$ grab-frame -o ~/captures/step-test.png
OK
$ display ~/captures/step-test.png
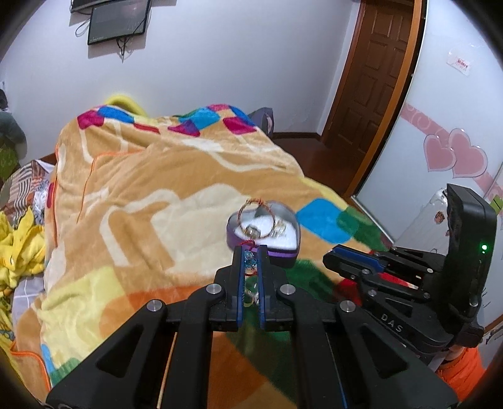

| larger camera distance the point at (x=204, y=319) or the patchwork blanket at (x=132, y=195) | The patchwork blanket at (x=132, y=195). |
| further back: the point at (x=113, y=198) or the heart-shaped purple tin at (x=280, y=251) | The point at (x=113, y=198). |
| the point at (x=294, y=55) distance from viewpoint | 1.345 metres. |
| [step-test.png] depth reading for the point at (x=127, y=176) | 0.308 metres. |
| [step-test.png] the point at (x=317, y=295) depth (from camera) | 0.212 metres. |
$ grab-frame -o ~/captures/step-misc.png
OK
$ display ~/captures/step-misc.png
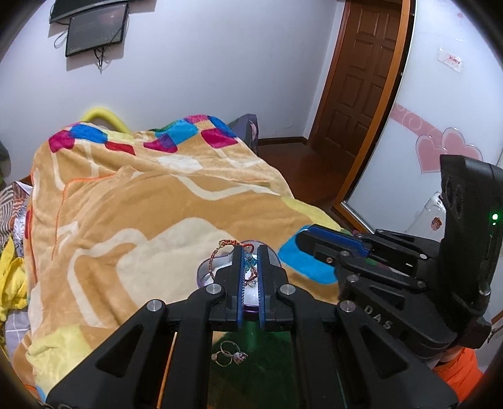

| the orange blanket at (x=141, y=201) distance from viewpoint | 0.273 metres. |
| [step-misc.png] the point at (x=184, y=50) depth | 0.950 metres. |
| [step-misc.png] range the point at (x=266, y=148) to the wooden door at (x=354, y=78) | 1.199 metres. |
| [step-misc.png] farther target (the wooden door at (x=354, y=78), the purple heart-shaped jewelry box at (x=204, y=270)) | The wooden door. |
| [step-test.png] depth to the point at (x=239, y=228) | 0.255 metres. |
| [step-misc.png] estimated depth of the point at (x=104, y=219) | 0.238 metres. |
